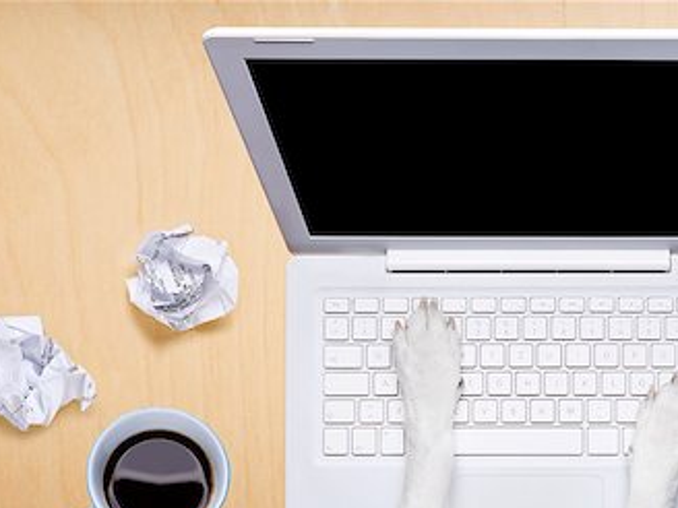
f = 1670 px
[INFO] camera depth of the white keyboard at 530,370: 1091 mm
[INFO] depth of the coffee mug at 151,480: 1077 mm
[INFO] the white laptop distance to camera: 1092 mm
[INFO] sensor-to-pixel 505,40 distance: 897 mm
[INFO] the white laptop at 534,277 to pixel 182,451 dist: 255 mm
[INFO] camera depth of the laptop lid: 978 mm
